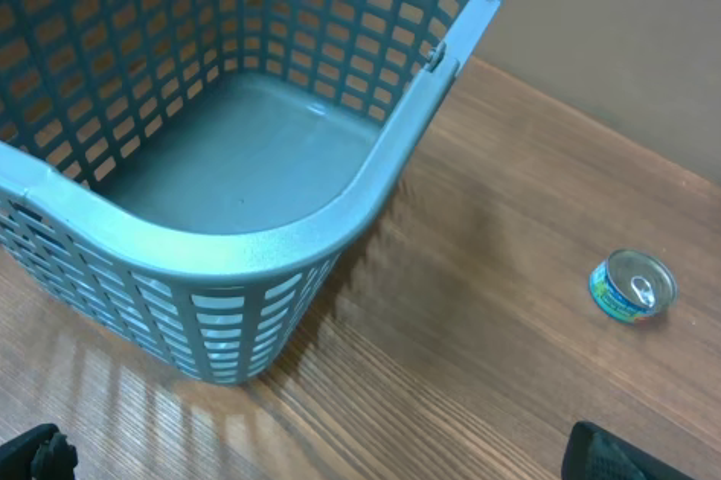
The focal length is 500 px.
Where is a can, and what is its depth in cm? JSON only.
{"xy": [630, 282], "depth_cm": 50.6}
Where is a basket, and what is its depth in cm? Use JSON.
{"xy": [169, 139], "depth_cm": 52.1}
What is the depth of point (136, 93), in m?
0.468
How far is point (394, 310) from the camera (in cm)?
48.7
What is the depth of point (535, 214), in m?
0.583
